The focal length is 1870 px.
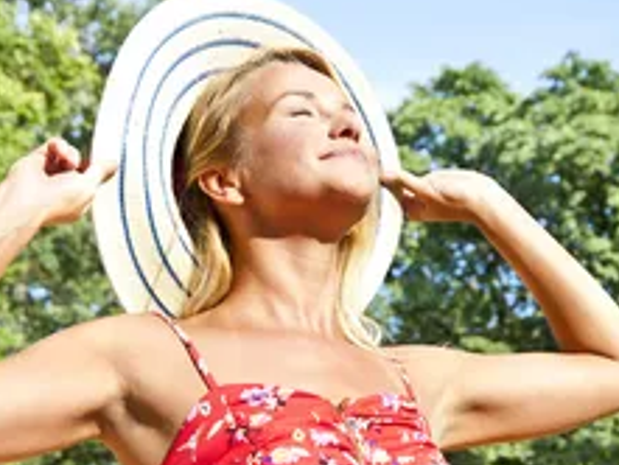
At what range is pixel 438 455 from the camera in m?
2.64

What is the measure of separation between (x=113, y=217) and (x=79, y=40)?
25.9 m

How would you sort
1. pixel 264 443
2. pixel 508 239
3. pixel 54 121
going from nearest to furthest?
pixel 264 443 < pixel 508 239 < pixel 54 121

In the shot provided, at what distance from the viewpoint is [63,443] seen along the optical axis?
2.56 metres

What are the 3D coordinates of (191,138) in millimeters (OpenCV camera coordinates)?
(-177, -142, 2872)

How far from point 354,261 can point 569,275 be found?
14.0 inches

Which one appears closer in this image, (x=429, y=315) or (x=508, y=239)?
(x=508, y=239)

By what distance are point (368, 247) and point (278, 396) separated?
44 centimetres

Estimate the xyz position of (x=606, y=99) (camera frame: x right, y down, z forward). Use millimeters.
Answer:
(4531, -2041, 28368)

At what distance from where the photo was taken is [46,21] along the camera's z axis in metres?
24.9

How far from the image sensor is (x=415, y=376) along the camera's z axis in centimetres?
283

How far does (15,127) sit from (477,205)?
19882mm

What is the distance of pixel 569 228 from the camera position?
26.4 m

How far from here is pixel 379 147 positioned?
2989 mm

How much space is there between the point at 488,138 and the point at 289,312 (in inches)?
999

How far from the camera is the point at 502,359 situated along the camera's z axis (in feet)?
9.62

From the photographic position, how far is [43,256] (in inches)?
1056

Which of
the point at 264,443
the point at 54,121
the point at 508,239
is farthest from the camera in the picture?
the point at 54,121

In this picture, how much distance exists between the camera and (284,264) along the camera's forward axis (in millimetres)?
2811

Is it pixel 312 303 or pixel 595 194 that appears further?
pixel 595 194

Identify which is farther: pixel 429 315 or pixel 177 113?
pixel 429 315

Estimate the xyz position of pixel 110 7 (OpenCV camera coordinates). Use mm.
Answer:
(-2985, -3409, 28808)

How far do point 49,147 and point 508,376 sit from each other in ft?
2.57
